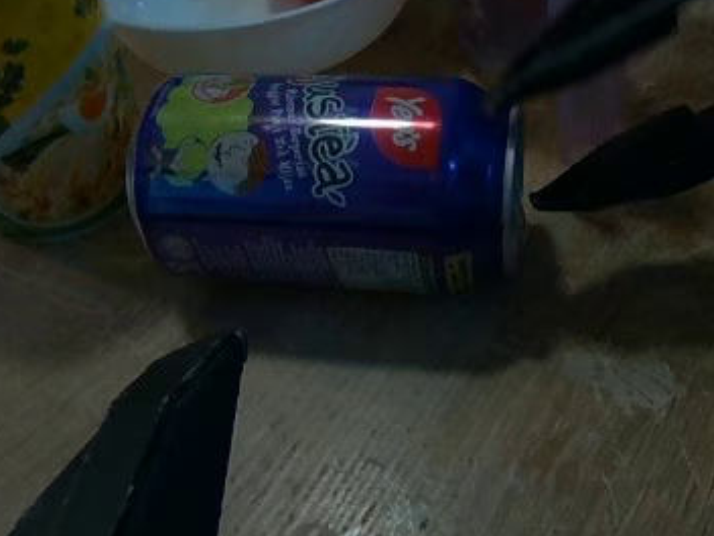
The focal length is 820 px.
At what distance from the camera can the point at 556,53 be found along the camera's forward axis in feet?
0.685

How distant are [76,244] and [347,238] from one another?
122mm

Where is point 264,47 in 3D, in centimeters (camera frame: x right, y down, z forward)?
(-3.4, -8.3, 30.7)

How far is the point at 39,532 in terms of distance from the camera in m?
0.072

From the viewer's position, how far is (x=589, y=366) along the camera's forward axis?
23.9 cm

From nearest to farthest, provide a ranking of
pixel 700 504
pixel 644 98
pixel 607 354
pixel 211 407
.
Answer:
pixel 211 407 → pixel 700 504 → pixel 607 354 → pixel 644 98

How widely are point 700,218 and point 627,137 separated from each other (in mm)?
57

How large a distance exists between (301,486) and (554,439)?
0.238 feet

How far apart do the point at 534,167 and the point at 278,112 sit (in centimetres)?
10.5

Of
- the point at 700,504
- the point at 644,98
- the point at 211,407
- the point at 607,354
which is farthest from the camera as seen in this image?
the point at 644,98

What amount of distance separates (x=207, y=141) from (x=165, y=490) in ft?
0.573

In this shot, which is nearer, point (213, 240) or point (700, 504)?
point (700, 504)

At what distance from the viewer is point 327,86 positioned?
242mm

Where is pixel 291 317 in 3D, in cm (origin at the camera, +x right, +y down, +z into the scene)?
(-2.1, 1.6, 26.8)

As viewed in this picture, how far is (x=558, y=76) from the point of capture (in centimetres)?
21.1

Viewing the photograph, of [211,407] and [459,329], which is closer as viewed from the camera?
[211,407]

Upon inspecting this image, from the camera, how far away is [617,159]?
0.764 ft

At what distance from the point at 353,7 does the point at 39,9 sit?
113mm

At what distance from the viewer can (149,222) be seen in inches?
9.84

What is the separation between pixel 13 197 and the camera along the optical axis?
0.958 feet

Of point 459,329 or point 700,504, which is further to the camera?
point 459,329

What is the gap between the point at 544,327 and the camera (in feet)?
0.821

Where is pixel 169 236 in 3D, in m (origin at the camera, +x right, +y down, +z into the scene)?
(-0.056, -0.009, 0.251)
